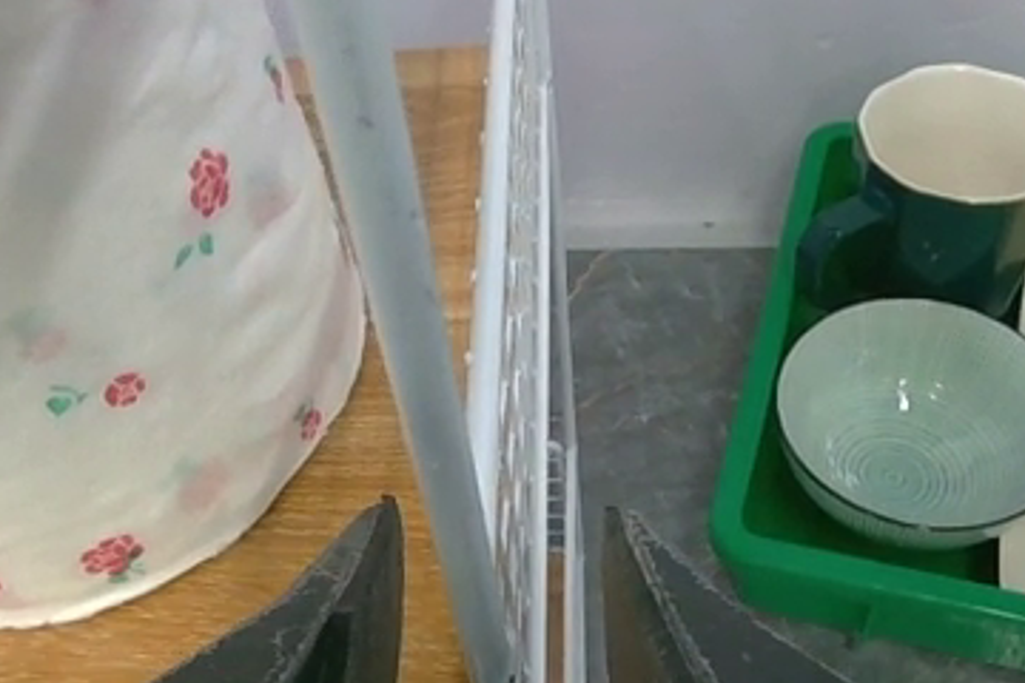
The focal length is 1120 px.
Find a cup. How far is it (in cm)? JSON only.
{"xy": [966, 149], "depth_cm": 45.0}
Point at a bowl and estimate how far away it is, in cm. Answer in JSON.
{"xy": [929, 422], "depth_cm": 43.4}
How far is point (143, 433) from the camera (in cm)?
16.0
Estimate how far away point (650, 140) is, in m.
0.57
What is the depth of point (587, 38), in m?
0.53
